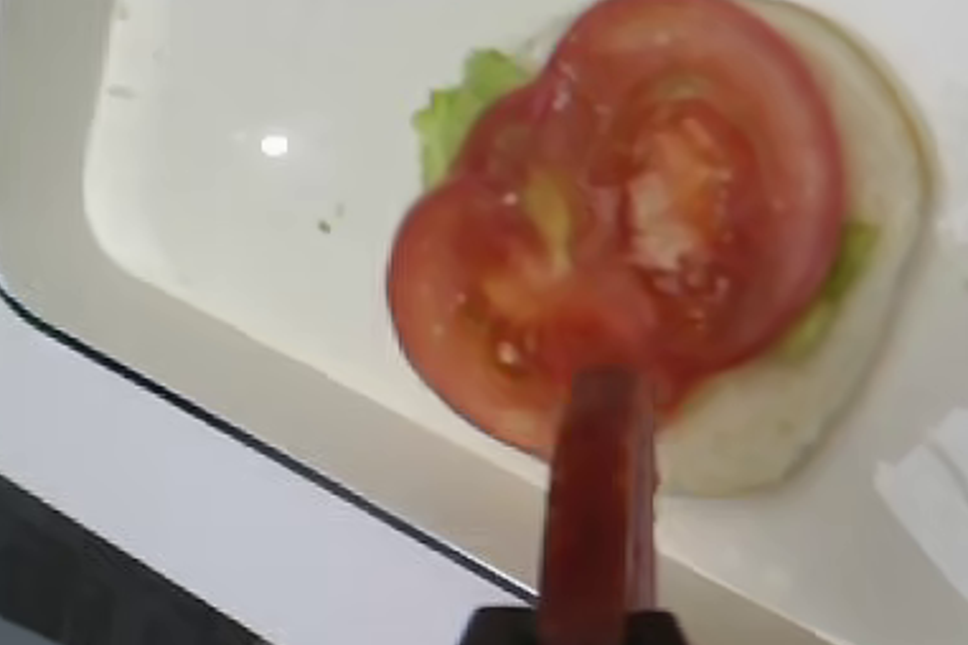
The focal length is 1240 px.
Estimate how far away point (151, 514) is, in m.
0.300
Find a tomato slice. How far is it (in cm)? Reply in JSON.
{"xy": [636, 214], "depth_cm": 20.8}
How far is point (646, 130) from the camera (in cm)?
20.4
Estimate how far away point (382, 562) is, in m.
0.276
